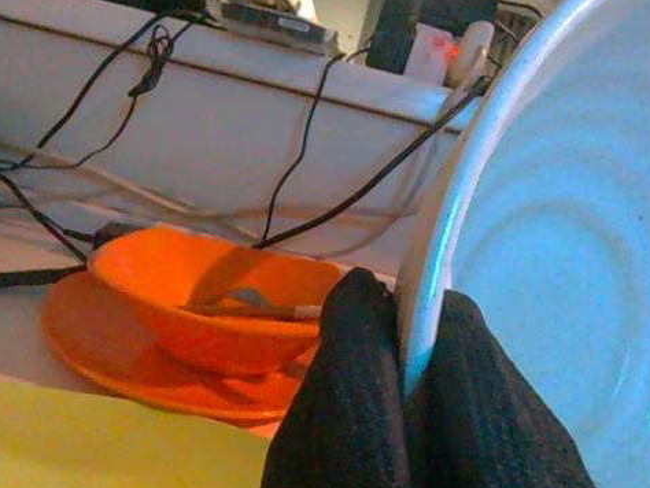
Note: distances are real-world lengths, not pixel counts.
<question>How far is the spot at 539,274 from the spot at 3,318?</question>
<answer>roughly 35.7 cm</answer>
<question>the spot at 229,276 vs the spot at 3,318, which is further away</question>
<answer>the spot at 229,276</answer>
<question>How far is the spot at 273,368 from me, looking through this camera?</question>
<answer>roughly 36.1 cm</answer>
<question>I want to know how far the spot at 539,274 is from the camera.</question>
<answer>roughly 13.8 cm</answer>
<question>The spot at 155,33 and the spot at 92,377: which one is nearer to the camera?</question>
<answer>the spot at 92,377</answer>
<question>Find the distance between the spot at 558,270 and the camera.</question>
<answer>roughly 14.0 cm</answer>
<question>So how far is the spot at 229,276 from the spot at 558,270?</question>
<answer>roughly 32.9 cm</answer>
